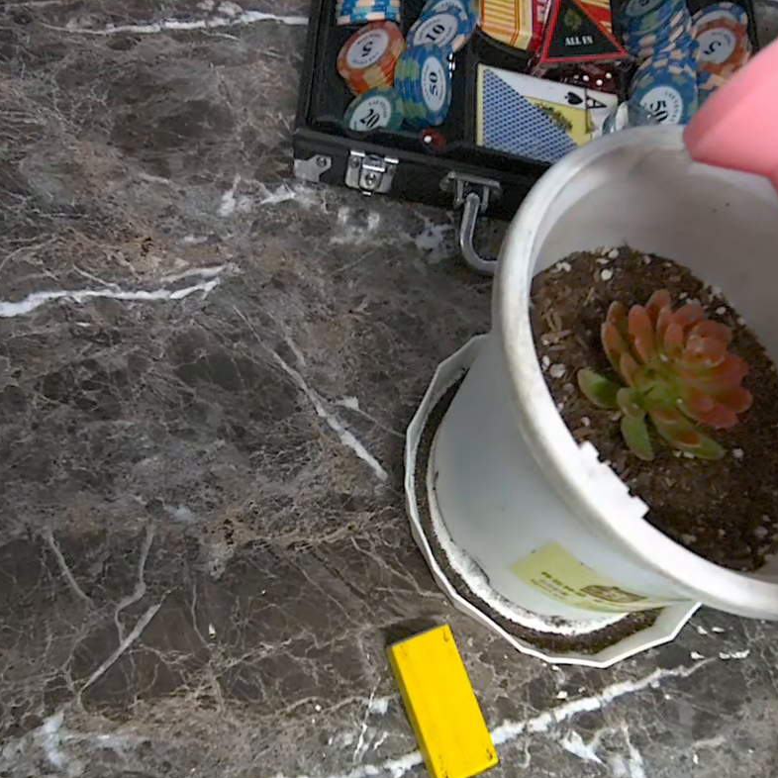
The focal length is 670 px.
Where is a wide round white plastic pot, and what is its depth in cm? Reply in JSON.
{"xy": [543, 520], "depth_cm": 23.2}
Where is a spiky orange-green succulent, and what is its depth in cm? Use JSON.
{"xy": [668, 351], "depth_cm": 24.2}
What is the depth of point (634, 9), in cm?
43.9
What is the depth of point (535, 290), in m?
0.269
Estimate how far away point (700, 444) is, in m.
0.249
